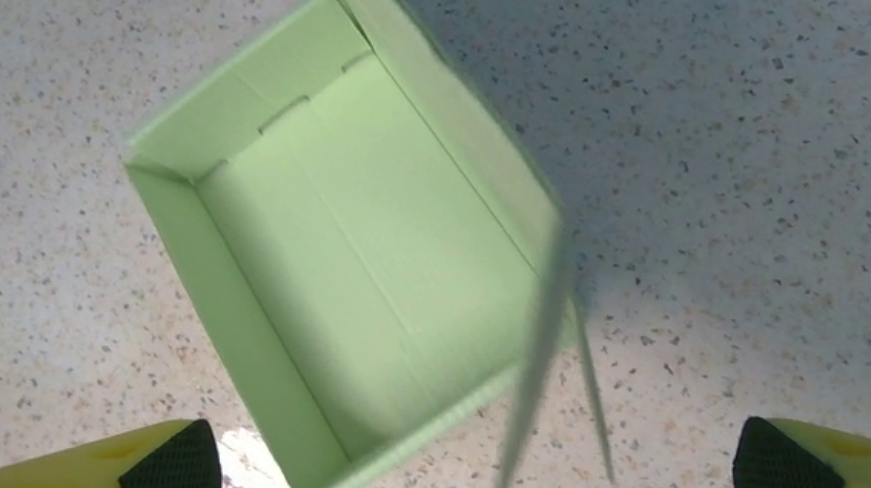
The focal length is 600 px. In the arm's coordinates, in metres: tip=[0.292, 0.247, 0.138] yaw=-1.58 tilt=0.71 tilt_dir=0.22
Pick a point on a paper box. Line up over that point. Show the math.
Paper box: pixel (358, 227)
Going straight down, the gripper lands at: (545, 402)
Gap right in the picture ≈ -0.074 m
Gap up in the picture ≈ 0.068 m
Picture right, in the arm's axes = (cos(yaw), sin(yaw)) = (cos(-1.58), sin(-1.58)) = (-0.009, -1.000)
Picture up, in the arm's axes = (-sin(yaw), cos(yaw)) = (1.000, -0.009)
Move = gap right × picture right + gap up × picture up = -0.074 × (-0.009, -1.000) + 0.068 × (1.000, -0.009) = (0.069, 0.073) m
New position = tip + move = (0.292, 0.247) + (0.069, 0.073) = (0.361, 0.320) m
Length of the move = √(0.069² + 0.073²) = 0.100 m
Lined up before the move (within 0.02 m)? 0.100 ≥ 0.02, so no
